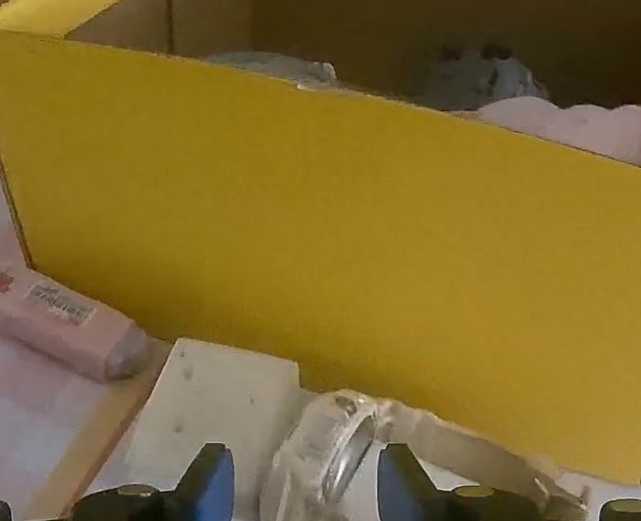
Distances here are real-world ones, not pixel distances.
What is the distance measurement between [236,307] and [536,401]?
0.318 ft

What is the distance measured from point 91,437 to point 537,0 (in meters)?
0.278

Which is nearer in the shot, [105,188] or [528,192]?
[528,192]

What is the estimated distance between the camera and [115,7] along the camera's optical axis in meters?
0.250

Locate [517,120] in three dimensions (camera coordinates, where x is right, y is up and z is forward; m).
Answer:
(0.078, 0.055, 0.270)

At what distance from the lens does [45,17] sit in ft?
0.702

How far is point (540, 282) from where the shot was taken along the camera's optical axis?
0.565 feet

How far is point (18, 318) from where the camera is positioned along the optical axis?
236 millimetres

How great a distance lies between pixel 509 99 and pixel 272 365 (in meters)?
0.157

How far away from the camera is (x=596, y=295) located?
0.553 feet

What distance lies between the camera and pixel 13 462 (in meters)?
0.211

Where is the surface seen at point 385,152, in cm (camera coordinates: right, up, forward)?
(1.5, 2.5, 16.4)

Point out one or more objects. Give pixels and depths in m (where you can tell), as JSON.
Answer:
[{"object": "white watch", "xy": [324, 468]}, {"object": "yellow box", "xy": [401, 268], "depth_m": 0.186}]

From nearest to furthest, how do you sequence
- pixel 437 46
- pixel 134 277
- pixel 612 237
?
pixel 612 237
pixel 134 277
pixel 437 46

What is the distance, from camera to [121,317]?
24.0 centimetres

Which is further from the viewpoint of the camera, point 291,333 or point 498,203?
point 291,333

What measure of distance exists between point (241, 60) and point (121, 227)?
0.130m

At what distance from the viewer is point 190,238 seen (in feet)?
0.685
